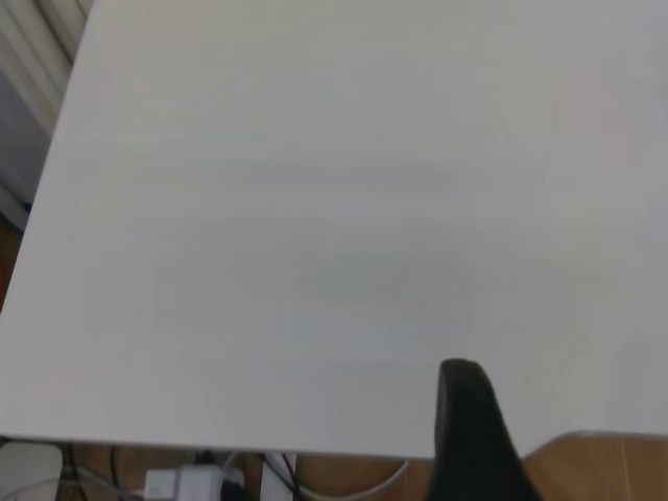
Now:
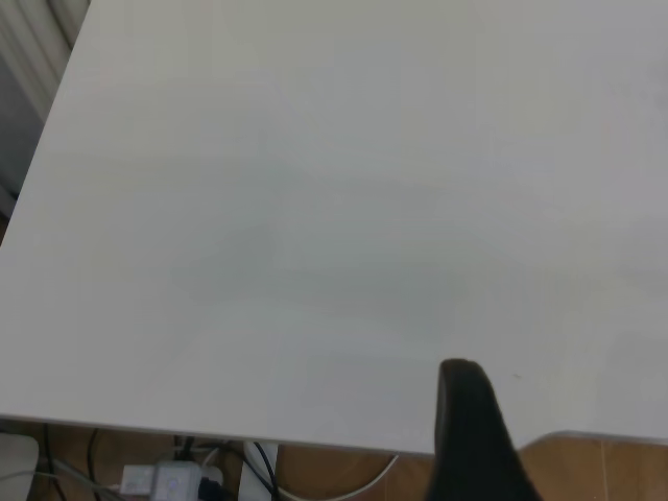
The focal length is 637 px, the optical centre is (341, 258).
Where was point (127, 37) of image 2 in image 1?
[125, 51]
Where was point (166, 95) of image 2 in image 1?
[166, 108]
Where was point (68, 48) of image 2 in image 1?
[67, 61]
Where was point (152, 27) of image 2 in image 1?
[149, 40]
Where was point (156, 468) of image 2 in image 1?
[178, 471]
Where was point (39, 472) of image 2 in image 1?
[63, 480]
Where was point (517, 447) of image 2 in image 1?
[529, 448]
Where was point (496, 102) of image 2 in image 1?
[496, 99]
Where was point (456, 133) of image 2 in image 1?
[457, 132]
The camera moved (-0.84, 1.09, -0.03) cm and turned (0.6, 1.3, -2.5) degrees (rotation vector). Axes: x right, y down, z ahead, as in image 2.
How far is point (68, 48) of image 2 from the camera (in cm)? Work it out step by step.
In image 1: (67, 61)
Lens distortion: small
Without the rotation = (67, 61) rotated by (-0.6, -1.3, 2.5) degrees = (59, 54)
Disparity in x = 59 - 68 = -9 px, too small to triangulate
Estimated depth ≈ 73.7 cm
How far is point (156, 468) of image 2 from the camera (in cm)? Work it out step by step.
In image 1: (178, 471)
Lens distortion: small
Without the rotation = (178, 471) rotated by (-0.6, -1.3, 2.5) degrees = (153, 472)
Disparity in y = 472 - 468 = 4 px, too small to triangulate
Estimated depth ≈ 135.5 cm
